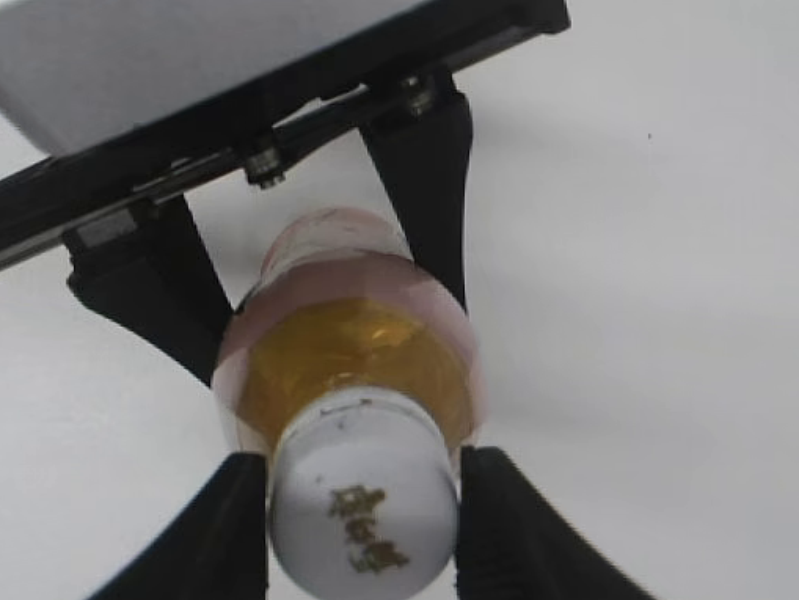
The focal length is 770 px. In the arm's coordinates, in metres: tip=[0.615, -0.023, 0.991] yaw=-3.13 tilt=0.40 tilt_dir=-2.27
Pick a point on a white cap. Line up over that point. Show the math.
White cap: pixel (364, 519)
Where the gripper would land: (368, 505)
Error right in the image ≈ -0.003 m
Error up in the image ≈ 0.001 m
Image right, in the arm's axes = (cos(yaw), sin(yaw)) = (cos(-3.13), sin(-3.13)) = (-1.000, -0.012)
Image up, in the arm's axes = (-sin(yaw), cos(yaw)) = (0.012, -1.000)
Move = error right · image right + error up · image up = -0.003 · (-1.000, -0.012) + 0.001 · (0.012, -1.000) = (0.003, -0.001) m
Target = tip + move = (0.615, -0.023) + (0.003, -0.001) = (0.618, -0.024) m
Length of the move = √(0.003² + (-0.001)²) = 0.003 m
Already lined up (within 0.02 m)? 0.003 < 0.02, so yes
